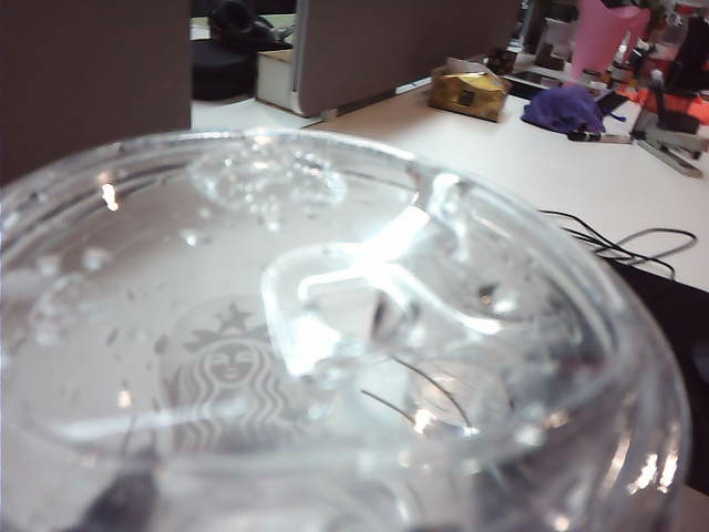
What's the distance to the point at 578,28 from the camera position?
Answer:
It's 1422 millimetres away.
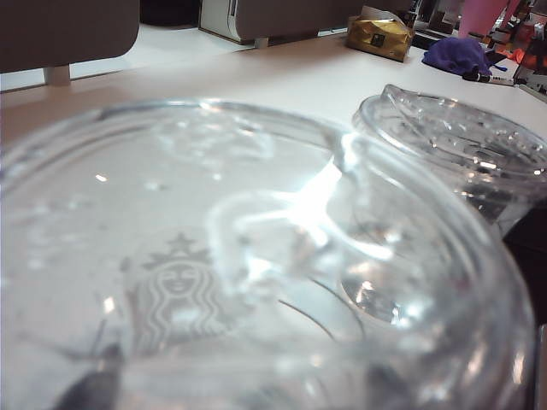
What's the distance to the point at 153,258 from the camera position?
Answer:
It's 212 millimetres away.
